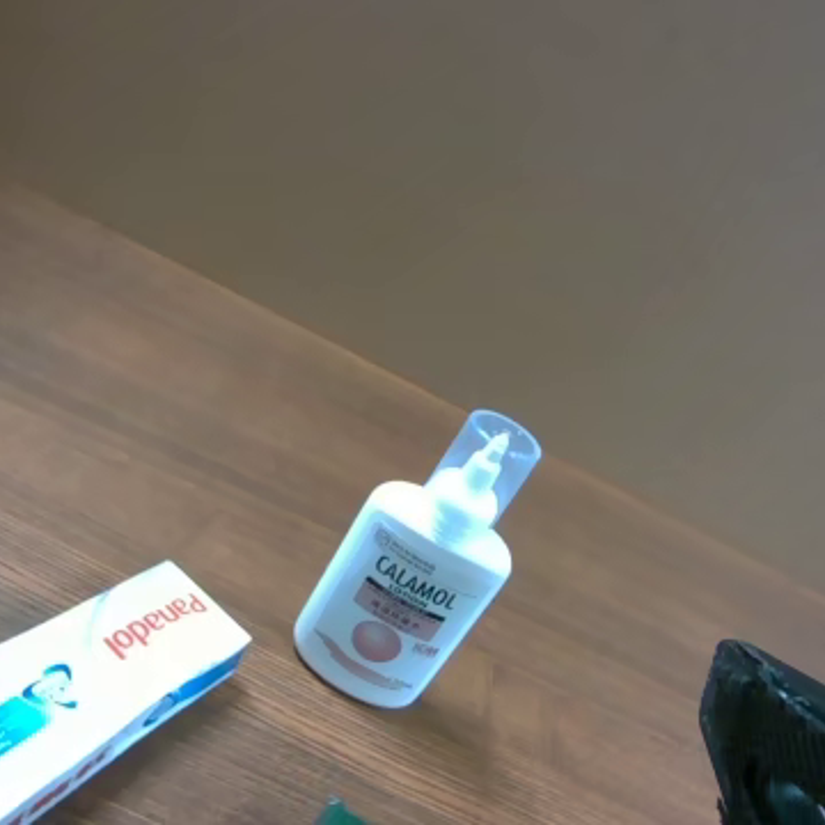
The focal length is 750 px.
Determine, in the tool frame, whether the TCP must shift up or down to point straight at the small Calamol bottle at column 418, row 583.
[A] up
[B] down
[B]

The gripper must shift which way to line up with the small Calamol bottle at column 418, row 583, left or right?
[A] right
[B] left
[A]

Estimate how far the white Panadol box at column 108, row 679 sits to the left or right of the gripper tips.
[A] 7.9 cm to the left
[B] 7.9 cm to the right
[A]

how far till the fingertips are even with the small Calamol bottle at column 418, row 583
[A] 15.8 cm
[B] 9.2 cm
[A]

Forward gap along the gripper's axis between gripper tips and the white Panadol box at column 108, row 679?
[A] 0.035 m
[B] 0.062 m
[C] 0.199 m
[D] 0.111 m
[D]

